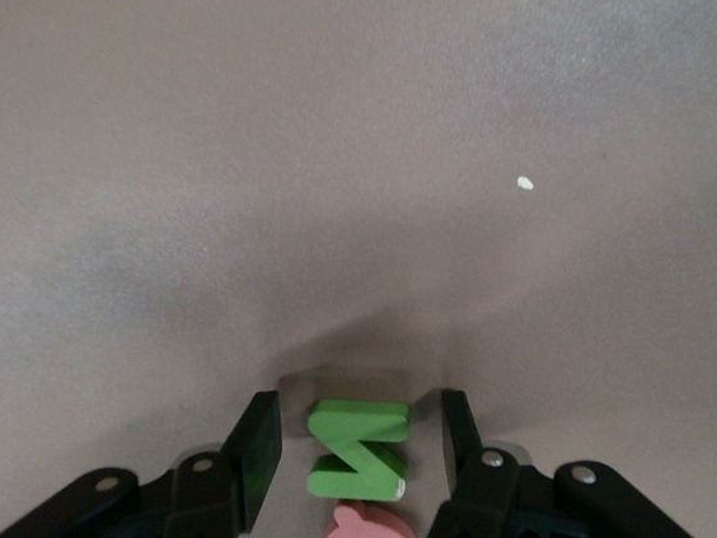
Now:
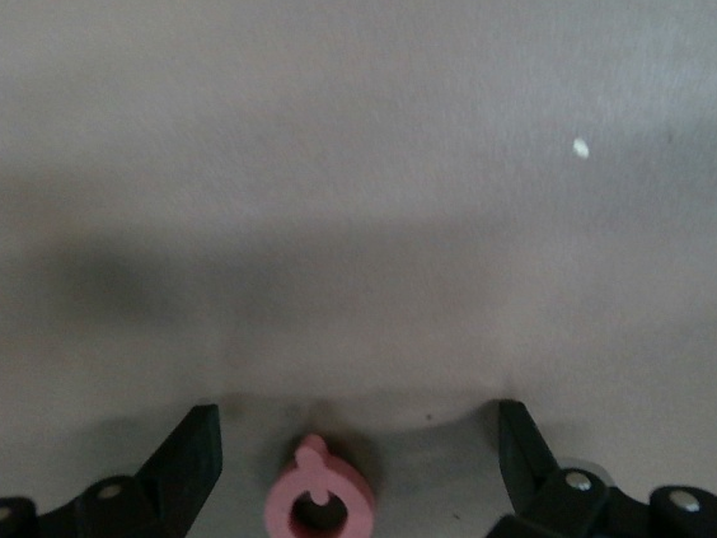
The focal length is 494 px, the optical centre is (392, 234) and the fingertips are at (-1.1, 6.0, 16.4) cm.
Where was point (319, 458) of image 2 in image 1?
[356, 514]
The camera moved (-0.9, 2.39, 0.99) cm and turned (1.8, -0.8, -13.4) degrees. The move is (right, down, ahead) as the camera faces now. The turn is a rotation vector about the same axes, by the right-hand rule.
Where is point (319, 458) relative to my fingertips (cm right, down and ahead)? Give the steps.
Same point in image 1: (356, 514)
Lens distortion: small
Without the rotation = (356, 514) rotated by (-1.8, 0.8, 13.4) degrees = (296, 519)
Parallax in y = 519 - 458 = 61 px
Pixels from centre = 519 - 234 = 285 px
Depth = (focal length · move down - pixels from centre · move ahead) / parallax = (494 · 2.39 - 285 · 0.99) / 61 = (1180.66 - 282.15) / 61 = 898.51 / 61 = 14.7 cm
Right of the camera = (x - centre x) · depth / focal length = (319 - 392) · 14.7 / 494 = -2.2 cm
Down from the camera = (y - centre y) · depth / focal length = (458 - 234) · 14.7 / 494 = 6.7 cm
From the fingertips = (right, down, depth) - fingertips = (-2.2, 6.7, 14.7) - (-1.1, 6.0, 16.4) = (-1.1, 0.7, -1.7) cm
Would the fingertips close on that exact spot? yes
